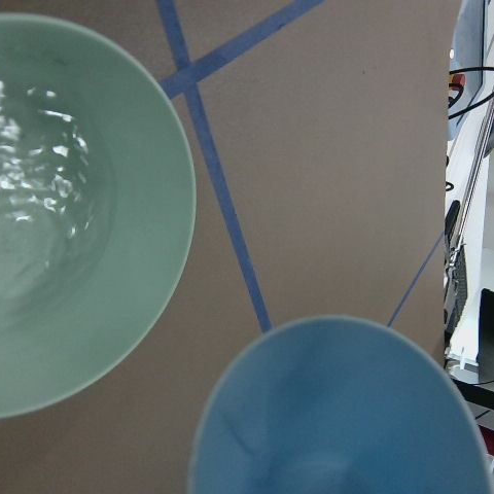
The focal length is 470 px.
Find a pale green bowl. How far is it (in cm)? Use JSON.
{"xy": [76, 177], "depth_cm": 19.2}
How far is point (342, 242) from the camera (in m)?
0.423
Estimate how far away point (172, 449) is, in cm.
28.9
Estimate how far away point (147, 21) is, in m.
0.209
